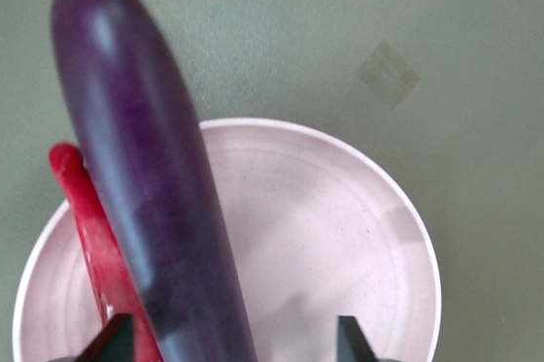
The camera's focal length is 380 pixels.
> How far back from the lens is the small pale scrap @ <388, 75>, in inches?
7.7 inches
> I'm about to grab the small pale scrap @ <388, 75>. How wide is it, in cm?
2.7 centimeters
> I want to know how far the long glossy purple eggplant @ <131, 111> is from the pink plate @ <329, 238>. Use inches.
4.7 inches
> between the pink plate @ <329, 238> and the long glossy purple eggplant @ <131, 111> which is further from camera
the pink plate
